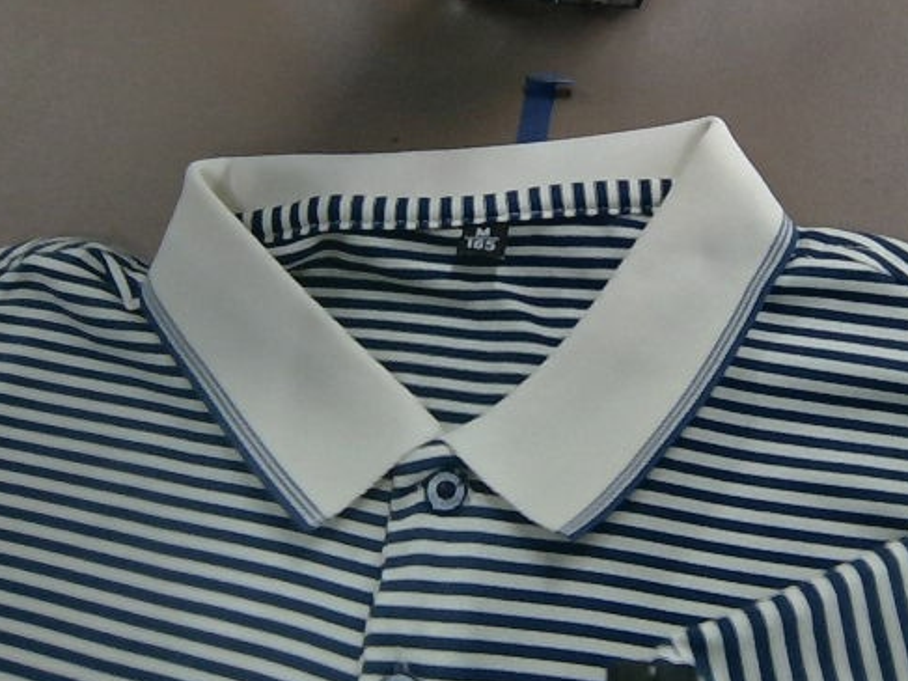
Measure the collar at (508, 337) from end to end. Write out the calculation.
Physical size ≈ 16.2 cm
Edges: (185, 364), (750, 318)
Size in the image = √((750 − 185)² + (364 − 318)²) = 567 px
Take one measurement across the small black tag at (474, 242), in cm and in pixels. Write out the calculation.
Physical size ≈ 1.4 cm
Edges: (457, 242), (506, 242)
Size in the image = 506 − 457 = 49 px
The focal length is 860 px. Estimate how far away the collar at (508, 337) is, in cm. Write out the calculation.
Depth = focal length × physical size ÷ size in the image = 860 × 16.2 ÷ 567 = 24.6 cm
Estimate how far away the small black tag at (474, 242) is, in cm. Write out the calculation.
Depth = focal length × physical size ÷ size in the image = 860 × 1.4 ÷ 49 = 24.6 cm
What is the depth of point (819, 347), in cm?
23.9
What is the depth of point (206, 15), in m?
0.312
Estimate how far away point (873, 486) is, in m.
0.225
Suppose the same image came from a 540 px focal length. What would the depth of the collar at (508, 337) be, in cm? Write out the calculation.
Depth = focal length × physical size ÷ size in the image = 540 × 16.2 ÷ 567 = 15.4 cm
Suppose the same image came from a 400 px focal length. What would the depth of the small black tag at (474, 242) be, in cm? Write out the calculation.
Depth = focal length × physical size ÷ size in the image = 400 × 1.4 ÷ 49 = 11.4 cm
